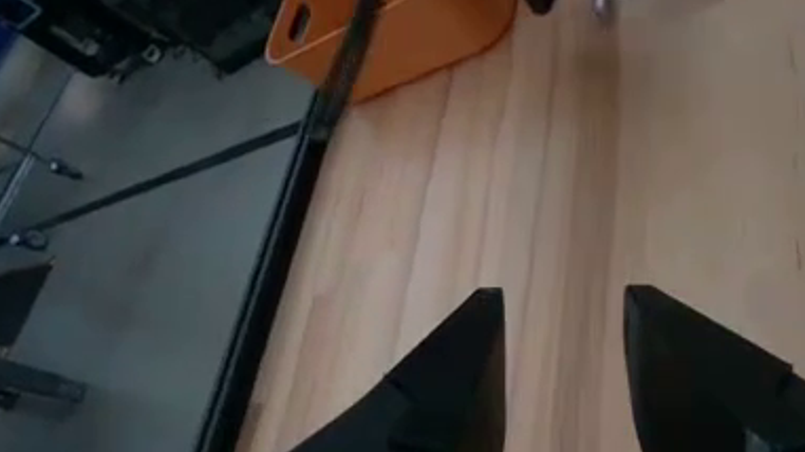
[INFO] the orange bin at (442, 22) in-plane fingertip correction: 4.8 cm to the left; 0.8 cm up.
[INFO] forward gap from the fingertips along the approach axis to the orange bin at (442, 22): 40.9 cm.
